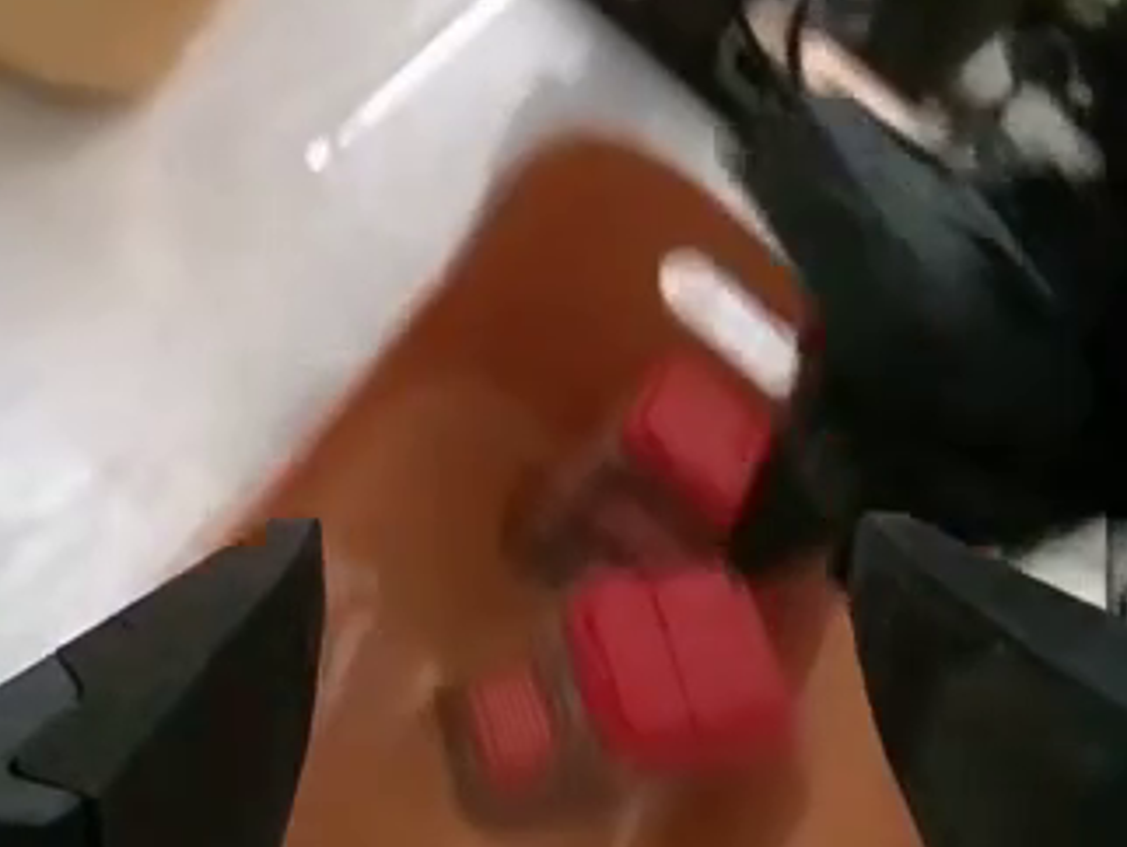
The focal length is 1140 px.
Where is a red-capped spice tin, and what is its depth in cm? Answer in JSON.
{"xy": [649, 698], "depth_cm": 29.2}
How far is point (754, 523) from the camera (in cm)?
25.6
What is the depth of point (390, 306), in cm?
43.8
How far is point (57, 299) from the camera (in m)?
0.363
